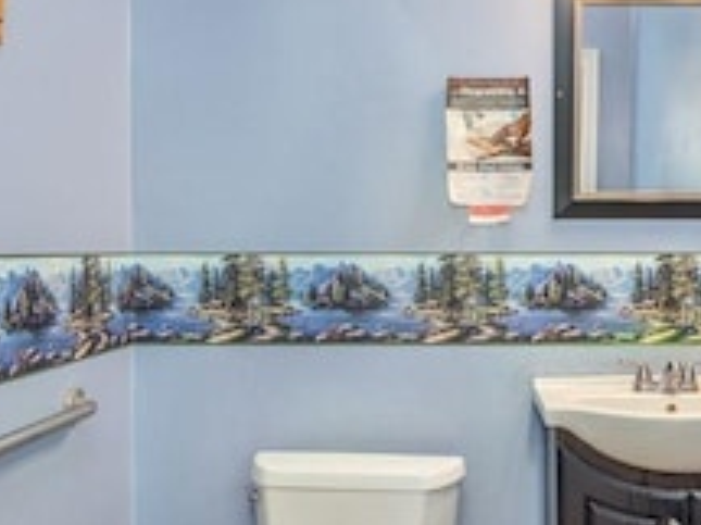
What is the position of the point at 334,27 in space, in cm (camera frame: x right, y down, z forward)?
(-2, -59, 214)

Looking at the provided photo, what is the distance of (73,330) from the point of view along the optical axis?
6.21ft

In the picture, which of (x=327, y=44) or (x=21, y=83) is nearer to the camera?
(x=21, y=83)

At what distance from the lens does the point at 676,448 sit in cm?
167

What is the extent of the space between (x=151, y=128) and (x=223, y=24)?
321 mm

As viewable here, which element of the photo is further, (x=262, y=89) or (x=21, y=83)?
(x=262, y=89)

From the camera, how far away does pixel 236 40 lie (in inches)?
85.8

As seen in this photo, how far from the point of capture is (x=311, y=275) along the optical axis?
7.03ft

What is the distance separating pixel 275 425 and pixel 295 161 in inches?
26.7

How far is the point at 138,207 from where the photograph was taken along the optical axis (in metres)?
2.21

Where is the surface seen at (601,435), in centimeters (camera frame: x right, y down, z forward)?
(55, 38, 172)

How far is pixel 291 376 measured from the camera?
2.15 metres

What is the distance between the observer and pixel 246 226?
7.15 feet

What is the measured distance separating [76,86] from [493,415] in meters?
1.24

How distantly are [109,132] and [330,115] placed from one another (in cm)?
53

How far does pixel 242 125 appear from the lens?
85.8 inches

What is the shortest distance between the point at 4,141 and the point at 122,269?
0.60m

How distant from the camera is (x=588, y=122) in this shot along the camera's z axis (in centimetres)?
205

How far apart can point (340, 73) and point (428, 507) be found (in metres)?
1.09

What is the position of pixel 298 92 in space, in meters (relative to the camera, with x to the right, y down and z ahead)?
(-0.11, -0.43, 2.16)
